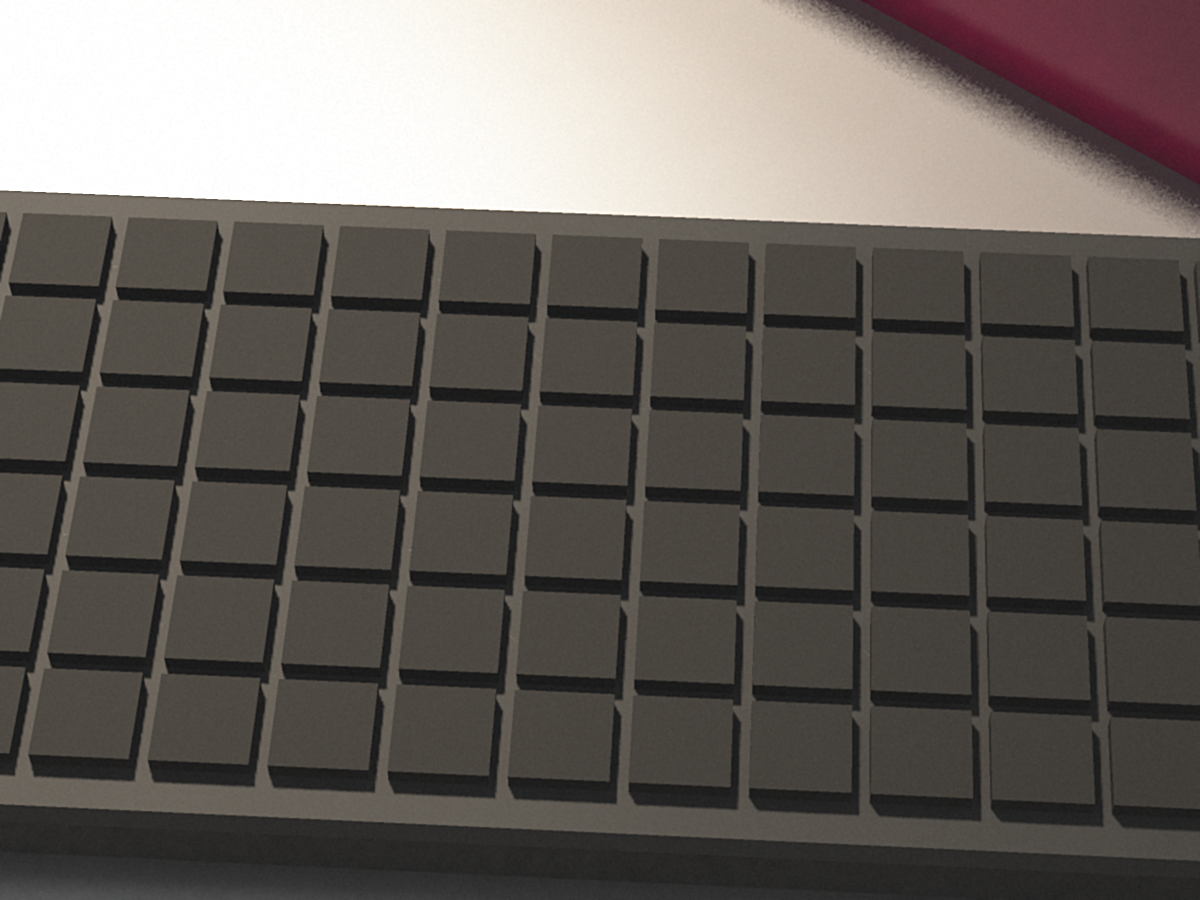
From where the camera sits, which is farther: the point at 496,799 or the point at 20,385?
the point at 20,385

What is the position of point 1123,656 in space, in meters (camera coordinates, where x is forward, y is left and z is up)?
(0.504, -0.084, -0.033)

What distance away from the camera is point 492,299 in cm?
54.7

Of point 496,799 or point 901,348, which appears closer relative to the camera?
point 496,799

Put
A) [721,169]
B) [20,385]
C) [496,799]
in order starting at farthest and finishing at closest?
[721,169]
[20,385]
[496,799]

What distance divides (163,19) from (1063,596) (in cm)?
21.8

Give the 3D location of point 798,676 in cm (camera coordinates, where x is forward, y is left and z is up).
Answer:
(50.2, -3.2, -3.6)

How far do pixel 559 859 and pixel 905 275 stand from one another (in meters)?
0.13

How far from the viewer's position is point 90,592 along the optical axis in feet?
1.68

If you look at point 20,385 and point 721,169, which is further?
point 721,169

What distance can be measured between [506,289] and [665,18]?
88 millimetres

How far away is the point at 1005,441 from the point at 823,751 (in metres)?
0.07

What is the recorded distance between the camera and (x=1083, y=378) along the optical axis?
54.1cm

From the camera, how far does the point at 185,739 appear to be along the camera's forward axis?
1.624 ft

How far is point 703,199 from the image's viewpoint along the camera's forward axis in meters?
0.58

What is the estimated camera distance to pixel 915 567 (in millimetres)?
514

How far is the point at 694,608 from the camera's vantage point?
509 mm

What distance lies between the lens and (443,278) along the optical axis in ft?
1.80

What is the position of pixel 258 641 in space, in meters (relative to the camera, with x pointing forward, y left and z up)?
(0.506, 0.055, -0.031)

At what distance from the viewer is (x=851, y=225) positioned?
56.1 cm

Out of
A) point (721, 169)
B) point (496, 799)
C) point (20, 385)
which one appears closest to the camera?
point (496, 799)

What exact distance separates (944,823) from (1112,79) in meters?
0.16

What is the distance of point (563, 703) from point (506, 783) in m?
0.02
